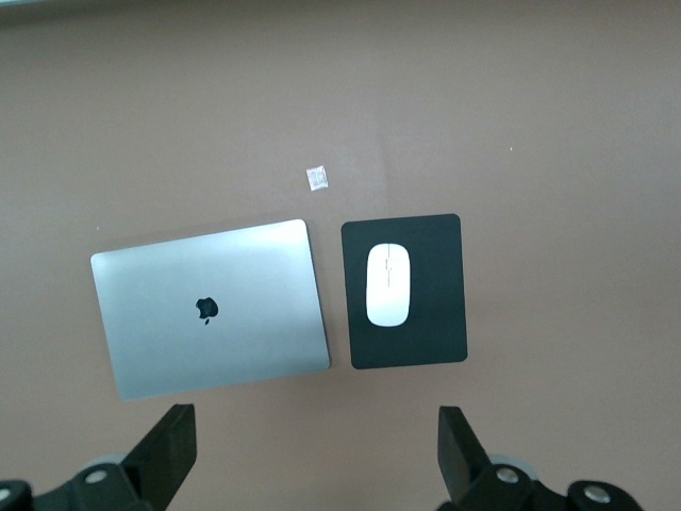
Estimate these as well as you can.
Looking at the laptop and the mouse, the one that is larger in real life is the laptop.
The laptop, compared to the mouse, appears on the left side in the image.
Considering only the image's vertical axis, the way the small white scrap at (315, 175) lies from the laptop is up.
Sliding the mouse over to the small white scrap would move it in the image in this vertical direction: up.
